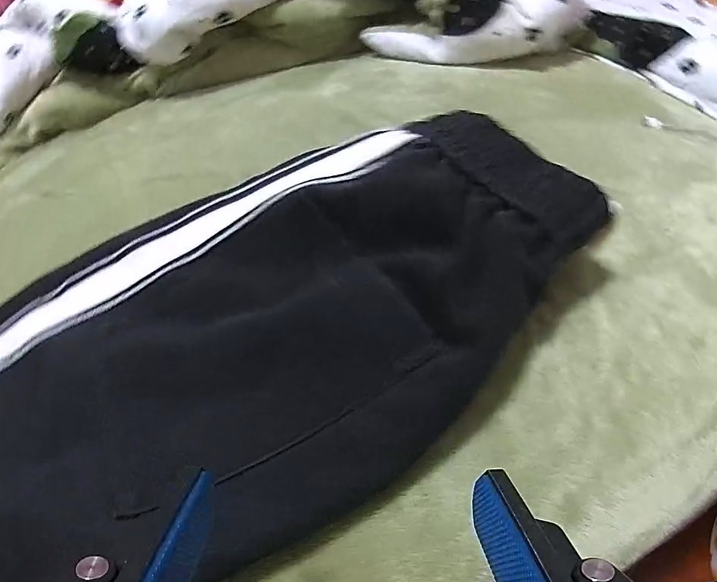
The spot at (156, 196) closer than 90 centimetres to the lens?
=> Yes
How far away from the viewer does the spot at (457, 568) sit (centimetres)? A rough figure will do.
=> 16 centimetres
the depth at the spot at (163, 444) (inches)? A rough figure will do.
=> 8 inches
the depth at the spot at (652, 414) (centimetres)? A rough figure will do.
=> 19 centimetres
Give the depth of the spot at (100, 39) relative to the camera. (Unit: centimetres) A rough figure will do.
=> 62 centimetres
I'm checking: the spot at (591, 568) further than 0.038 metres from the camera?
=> Yes
